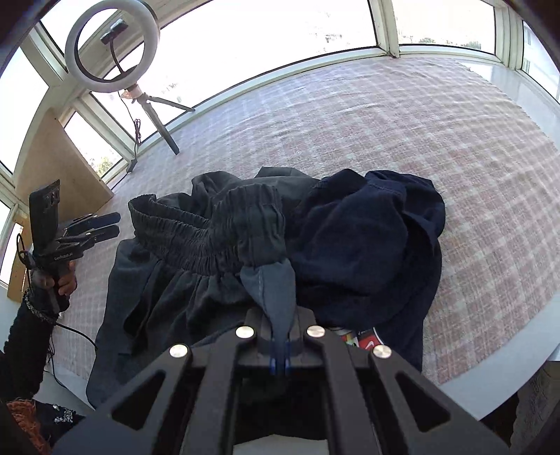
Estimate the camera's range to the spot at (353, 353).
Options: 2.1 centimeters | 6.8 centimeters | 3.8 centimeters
6.8 centimeters
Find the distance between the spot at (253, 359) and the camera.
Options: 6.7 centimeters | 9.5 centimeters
6.7 centimeters
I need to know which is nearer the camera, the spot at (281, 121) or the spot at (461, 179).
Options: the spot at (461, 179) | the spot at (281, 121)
the spot at (461, 179)
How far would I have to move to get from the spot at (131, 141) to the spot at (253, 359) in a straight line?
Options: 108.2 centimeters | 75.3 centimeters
75.3 centimeters
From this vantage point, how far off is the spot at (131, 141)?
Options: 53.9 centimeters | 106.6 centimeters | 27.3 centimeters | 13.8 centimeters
53.9 centimeters
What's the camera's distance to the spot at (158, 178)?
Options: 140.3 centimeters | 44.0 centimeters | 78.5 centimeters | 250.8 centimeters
44.0 centimeters
